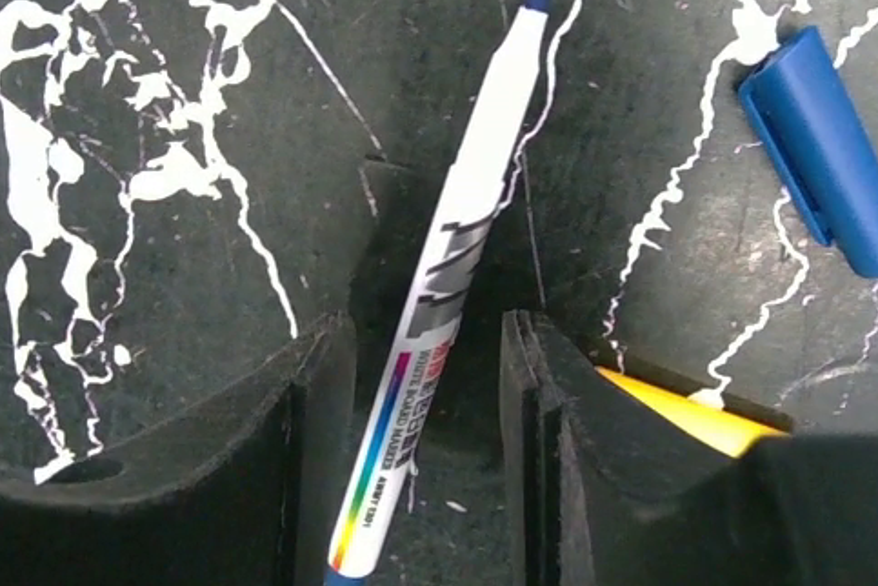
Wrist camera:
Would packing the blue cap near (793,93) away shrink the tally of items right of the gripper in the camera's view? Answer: Yes
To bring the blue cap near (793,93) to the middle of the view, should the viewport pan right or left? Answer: Right
